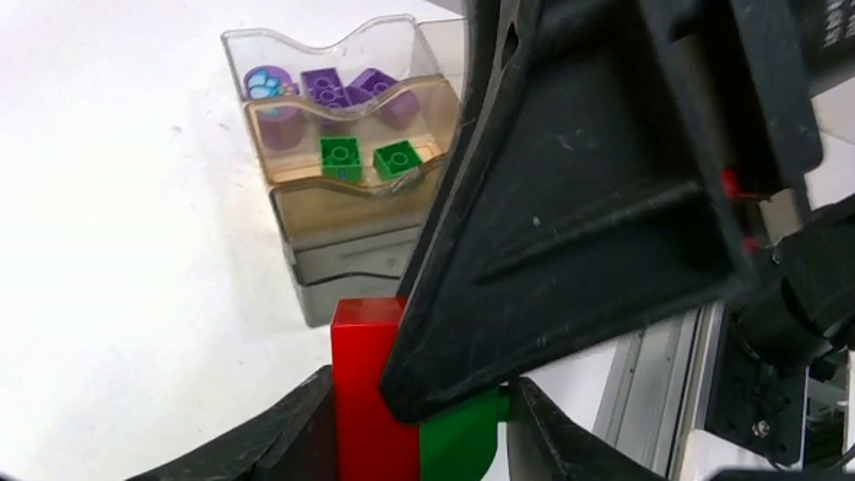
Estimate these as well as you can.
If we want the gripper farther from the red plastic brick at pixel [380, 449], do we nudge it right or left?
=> Right.
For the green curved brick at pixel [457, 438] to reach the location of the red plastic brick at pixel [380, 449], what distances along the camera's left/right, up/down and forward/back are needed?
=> Left 1.8 centimeters, then down 0.2 centimeters, then back 0.1 centimeters.
